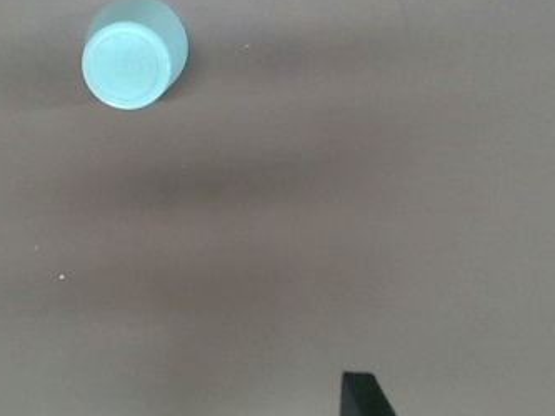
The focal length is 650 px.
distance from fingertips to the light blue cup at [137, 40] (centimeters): 27.1
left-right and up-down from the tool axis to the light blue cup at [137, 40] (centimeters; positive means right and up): (-2.5, 10.1)
